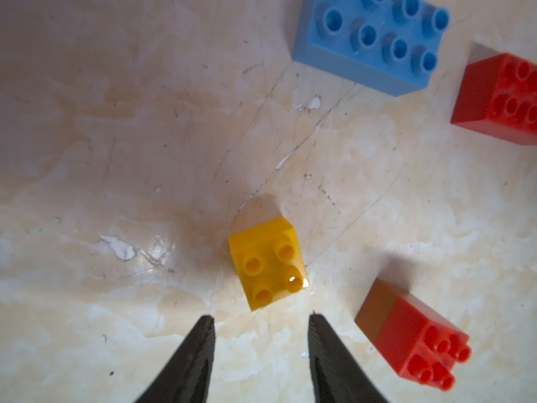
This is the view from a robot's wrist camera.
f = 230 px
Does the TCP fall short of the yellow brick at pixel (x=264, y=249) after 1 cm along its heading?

yes

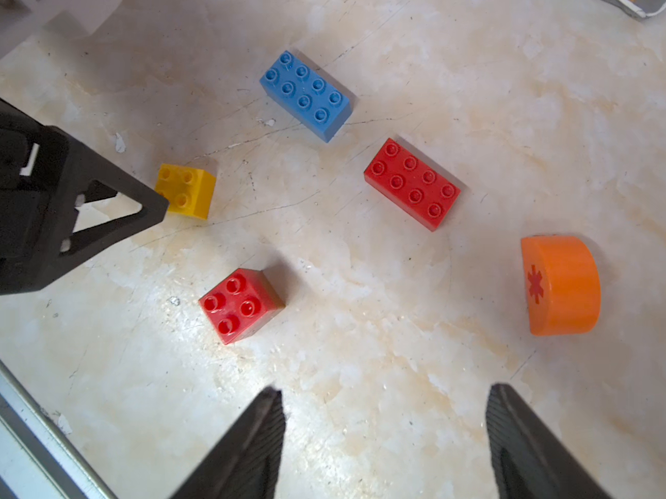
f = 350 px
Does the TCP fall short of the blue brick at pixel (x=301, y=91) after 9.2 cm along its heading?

yes

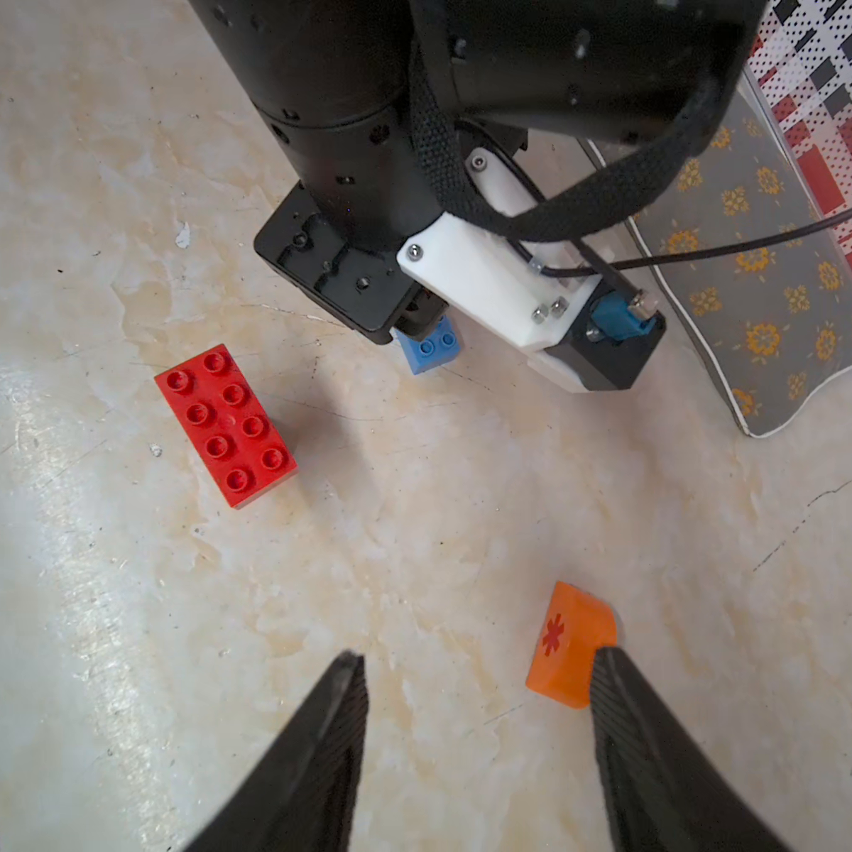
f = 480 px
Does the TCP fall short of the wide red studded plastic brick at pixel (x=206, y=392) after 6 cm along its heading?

yes

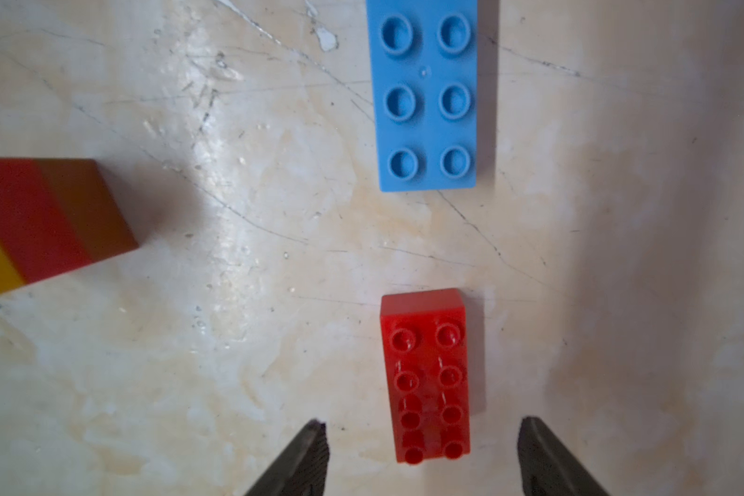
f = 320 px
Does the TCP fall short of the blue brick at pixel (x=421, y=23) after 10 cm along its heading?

no

